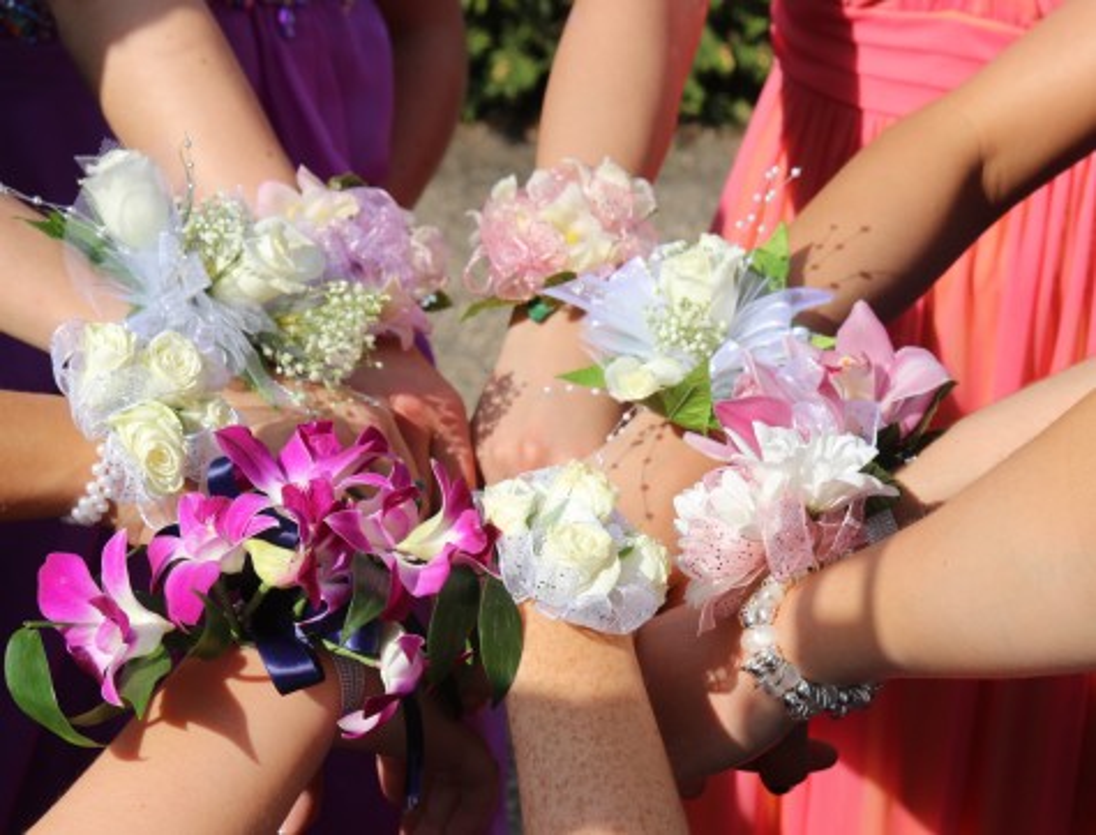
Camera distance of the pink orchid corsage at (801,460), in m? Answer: 1.012 m.
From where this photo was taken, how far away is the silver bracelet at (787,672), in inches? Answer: 40.1 in.
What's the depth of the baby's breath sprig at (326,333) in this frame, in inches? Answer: 42.1 in.
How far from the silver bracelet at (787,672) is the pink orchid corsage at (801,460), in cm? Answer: 8.4 cm.
